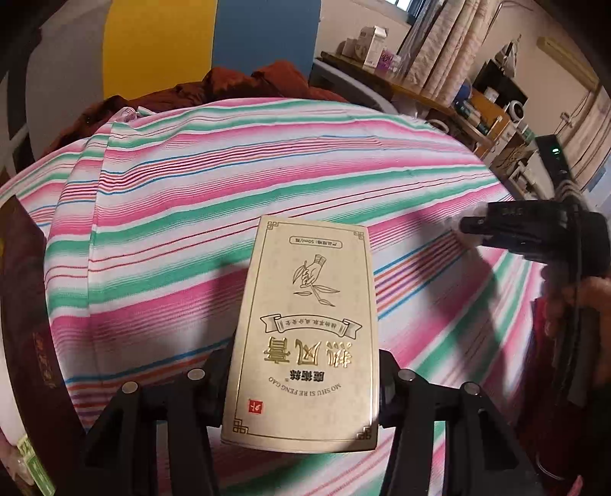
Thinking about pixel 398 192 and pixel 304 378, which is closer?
pixel 304 378

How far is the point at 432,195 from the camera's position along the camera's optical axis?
0.815ft

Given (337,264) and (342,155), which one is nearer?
(337,264)

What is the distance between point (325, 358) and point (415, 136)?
0.430 m

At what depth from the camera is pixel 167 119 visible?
8.29 inches

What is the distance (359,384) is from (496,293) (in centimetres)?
22.8

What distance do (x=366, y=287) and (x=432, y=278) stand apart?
0.374 ft

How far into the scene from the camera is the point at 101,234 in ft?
0.399

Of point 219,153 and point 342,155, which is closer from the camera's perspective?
point 219,153

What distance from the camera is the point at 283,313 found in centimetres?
9.2

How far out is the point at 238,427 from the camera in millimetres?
66

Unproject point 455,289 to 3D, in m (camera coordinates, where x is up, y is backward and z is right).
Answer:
(-0.021, -0.178, 0.140)

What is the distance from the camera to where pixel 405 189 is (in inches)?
9.30

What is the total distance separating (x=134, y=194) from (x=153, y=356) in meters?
0.128

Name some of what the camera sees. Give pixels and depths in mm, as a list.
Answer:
- cream box (305, 336): 87 mm
- striped cloth (183, 213): 152 mm
- rust-coloured fabric (244, 82): 310 mm

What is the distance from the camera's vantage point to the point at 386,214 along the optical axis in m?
0.204

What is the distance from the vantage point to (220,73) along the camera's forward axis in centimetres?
41.5

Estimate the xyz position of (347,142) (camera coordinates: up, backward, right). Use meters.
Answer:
(0.152, -0.257, 0.058)
